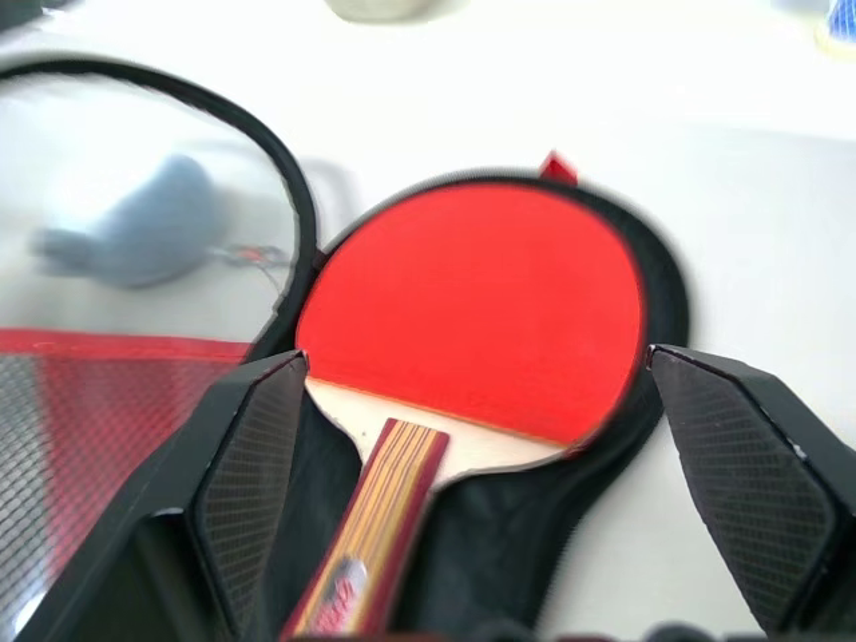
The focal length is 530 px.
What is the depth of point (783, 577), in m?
0.067
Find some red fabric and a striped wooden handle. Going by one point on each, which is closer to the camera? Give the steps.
Red fabric: pixel (483, 304), depth ≈ 23.8 cm
Striped wooden handle: pixel (349, 595), depth ≈ 15.8 cm
Compare the depths: 15.8 < 23.8
Answer: striped wooden handle
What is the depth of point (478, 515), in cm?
18.8
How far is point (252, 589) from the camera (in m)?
0.076
